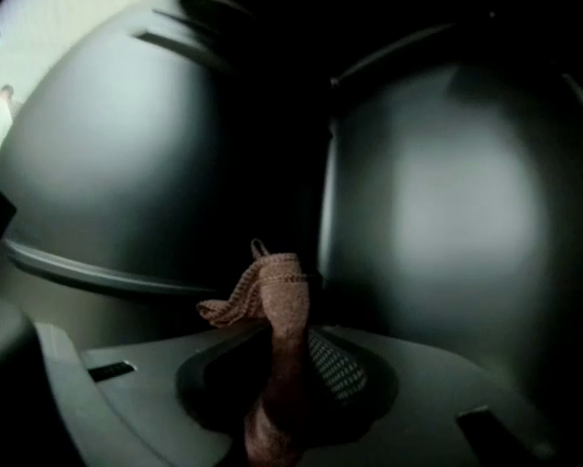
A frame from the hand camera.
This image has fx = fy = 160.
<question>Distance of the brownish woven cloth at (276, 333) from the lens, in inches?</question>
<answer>3.6in</answer>
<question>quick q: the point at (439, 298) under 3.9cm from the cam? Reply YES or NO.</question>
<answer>NO</answer>
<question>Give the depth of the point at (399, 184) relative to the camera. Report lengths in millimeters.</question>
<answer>127mm</answer>
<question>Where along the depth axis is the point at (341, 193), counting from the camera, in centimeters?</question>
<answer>16.9cm</answer>
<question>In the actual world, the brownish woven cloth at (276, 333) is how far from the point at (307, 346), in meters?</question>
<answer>0.021m</answer>
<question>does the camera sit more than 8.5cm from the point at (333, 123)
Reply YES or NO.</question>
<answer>YES</answer>
